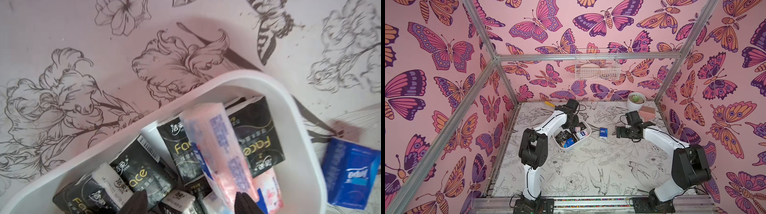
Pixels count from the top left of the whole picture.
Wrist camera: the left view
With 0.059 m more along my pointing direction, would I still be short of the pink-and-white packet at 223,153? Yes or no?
No.

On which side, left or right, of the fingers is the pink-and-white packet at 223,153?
Right.

